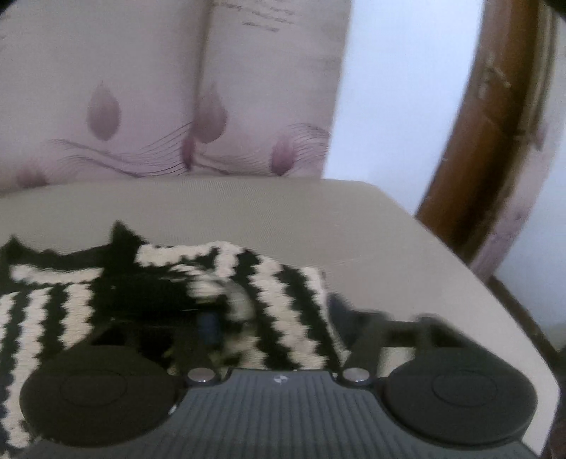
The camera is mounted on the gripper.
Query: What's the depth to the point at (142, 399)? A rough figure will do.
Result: ~5 centimetres
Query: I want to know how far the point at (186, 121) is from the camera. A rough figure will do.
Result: ~33 centimetres
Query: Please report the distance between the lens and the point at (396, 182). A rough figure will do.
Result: ~60 centimetres
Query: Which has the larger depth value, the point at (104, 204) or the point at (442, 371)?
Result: the point at (104, 204)
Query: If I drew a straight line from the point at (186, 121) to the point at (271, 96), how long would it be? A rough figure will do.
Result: ~13 centimetres
